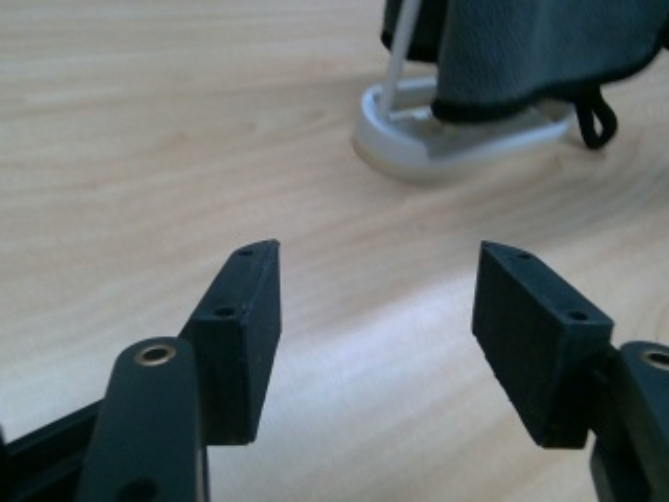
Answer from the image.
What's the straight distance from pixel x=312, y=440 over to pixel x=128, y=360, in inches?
4.2
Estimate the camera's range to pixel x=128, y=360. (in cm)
6.8
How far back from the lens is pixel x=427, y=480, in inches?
6.1
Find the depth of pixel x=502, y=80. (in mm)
198
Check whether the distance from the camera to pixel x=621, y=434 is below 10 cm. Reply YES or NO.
YES
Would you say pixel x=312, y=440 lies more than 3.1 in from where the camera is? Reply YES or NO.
YES
